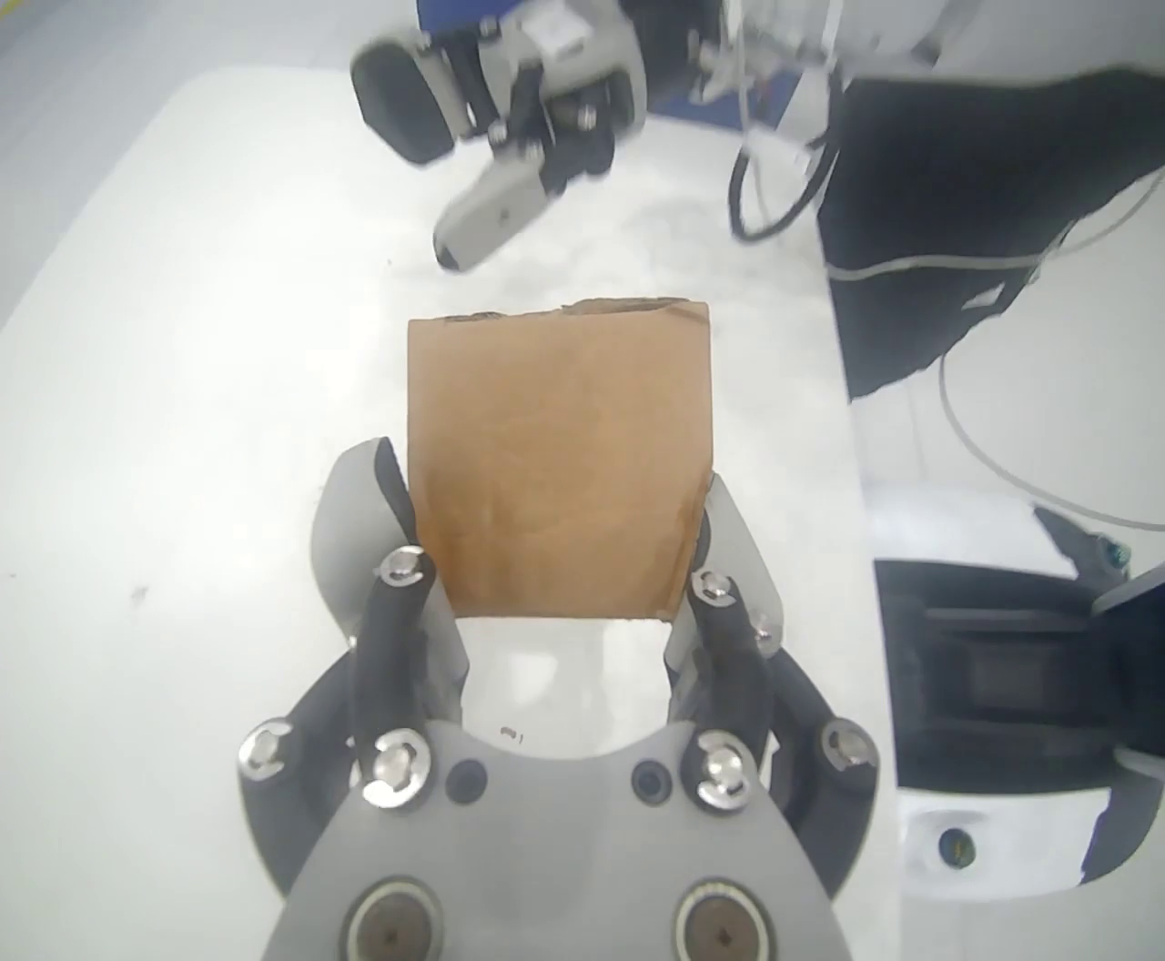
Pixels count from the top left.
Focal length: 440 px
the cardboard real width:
76 millimetres.
